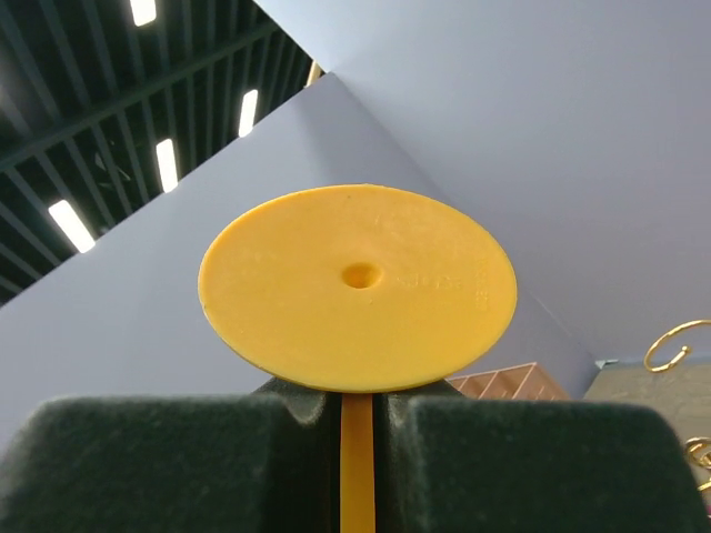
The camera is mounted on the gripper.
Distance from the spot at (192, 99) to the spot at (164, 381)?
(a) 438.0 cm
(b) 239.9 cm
b
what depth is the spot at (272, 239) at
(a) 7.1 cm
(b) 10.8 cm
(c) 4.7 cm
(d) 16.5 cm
b
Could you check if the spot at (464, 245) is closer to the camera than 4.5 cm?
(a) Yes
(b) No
b
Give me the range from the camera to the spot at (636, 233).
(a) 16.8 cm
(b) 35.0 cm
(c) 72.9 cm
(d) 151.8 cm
c
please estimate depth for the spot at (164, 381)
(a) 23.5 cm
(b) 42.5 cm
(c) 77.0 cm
c
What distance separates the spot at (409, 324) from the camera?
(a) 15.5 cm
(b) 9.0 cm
b
